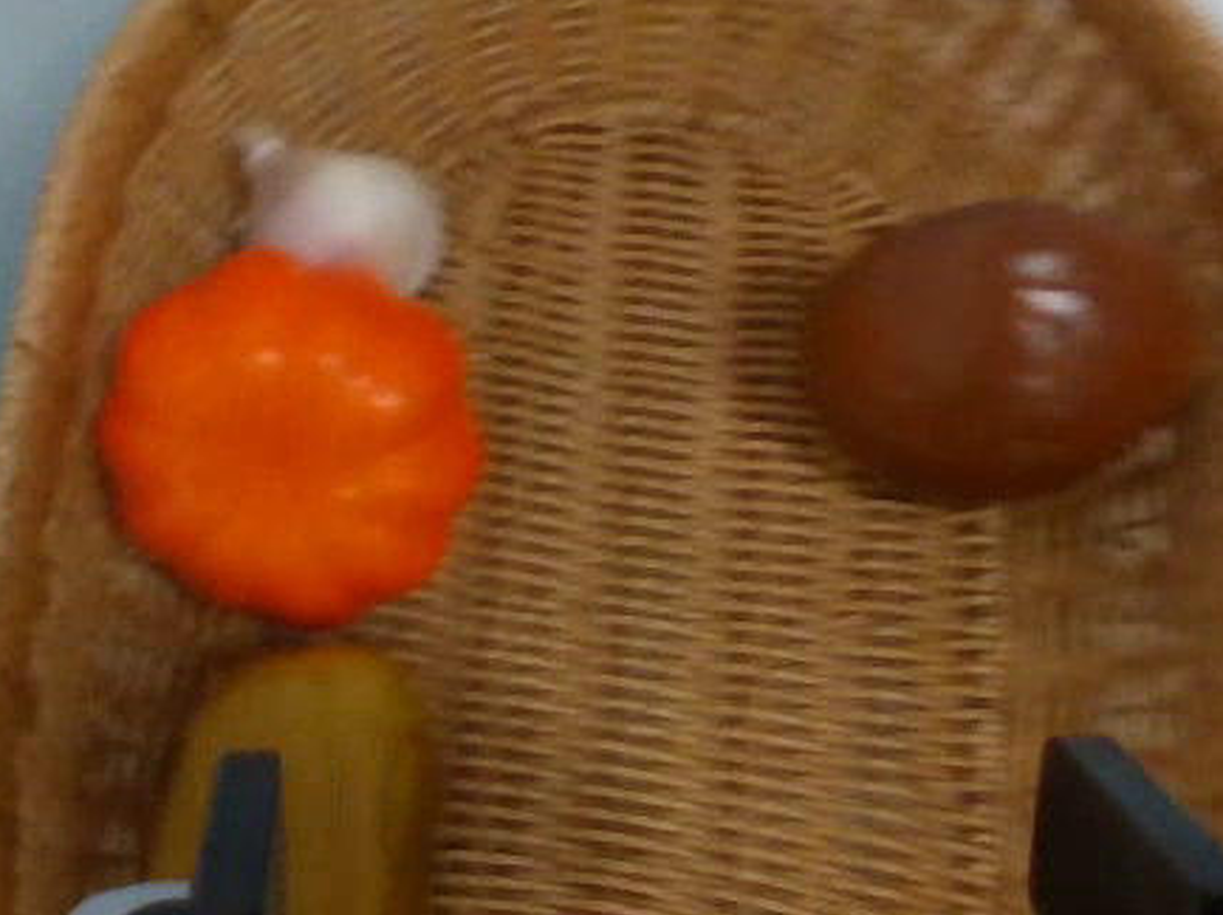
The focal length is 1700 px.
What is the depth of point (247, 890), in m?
0.14
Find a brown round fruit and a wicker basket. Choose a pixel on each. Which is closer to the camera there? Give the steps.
Brown round fruit: pixel (1001, 345), depth ~ 34.6 cm
Wicker basket: pixel (749, 693), depth ~ 39.0 cm
Compare the depths: 34.6 < 39.0
Answer: brown round fruit
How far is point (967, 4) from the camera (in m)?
0.41
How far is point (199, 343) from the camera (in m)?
0.35
